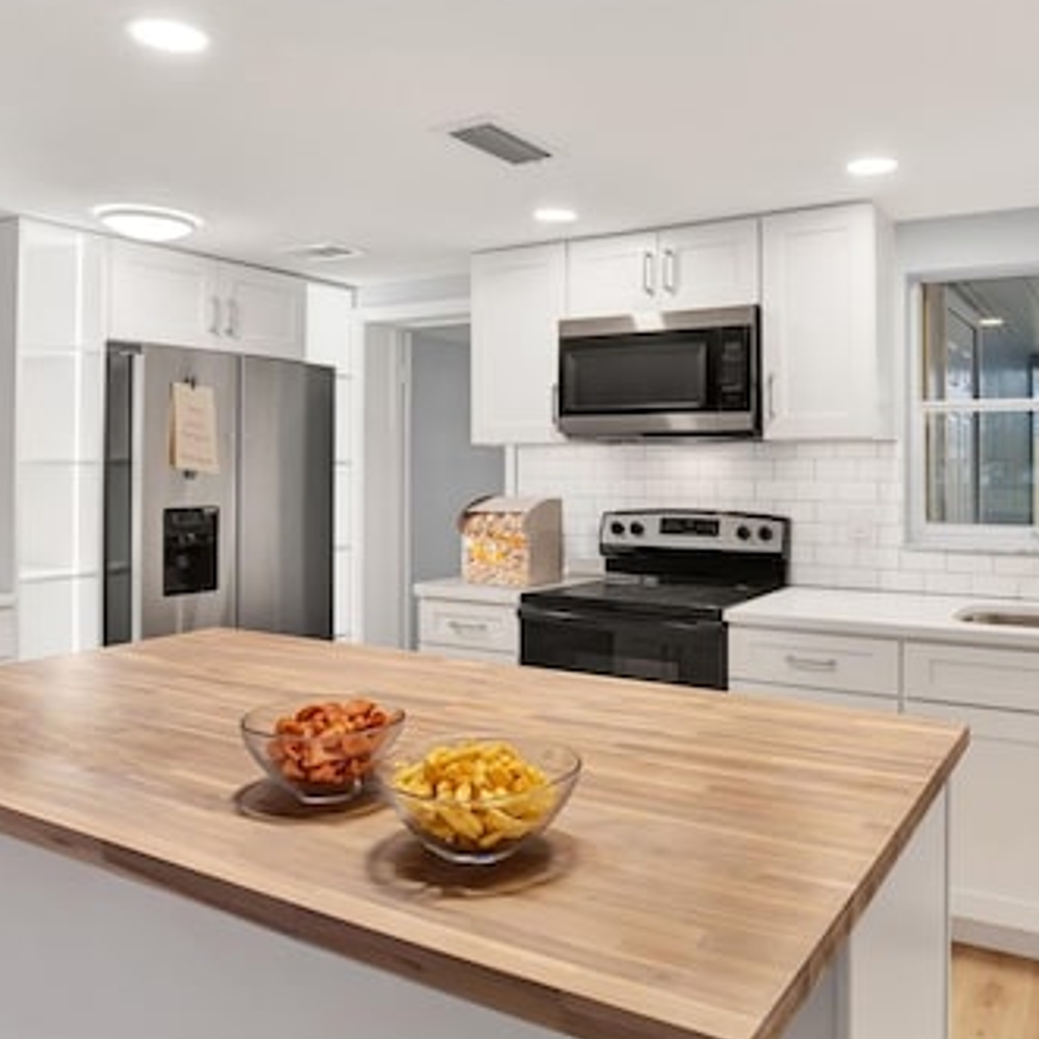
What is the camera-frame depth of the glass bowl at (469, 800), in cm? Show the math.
Edges: (382, 784), (576, 784)
Actual size across the line of sight ≈ 20.4 cm
Apparent size = 576 − 382 = 194 px
Focal length ≈ 1000 px
Distance = focal length × actual size / apparent size = 1000 × 20.4 / 194 = 105.2 cm
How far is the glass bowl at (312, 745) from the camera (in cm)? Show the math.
Edges: (240, 731), (404, 720)
Actual size across the line of sight ≈ 20.6 cm
Apparent size = √((404 − 240)² + (731 − 720)²) = 164 px
Distance = focal length × actual size / apparent size = 1000 × 20.6 / 164 = 125.6 cm
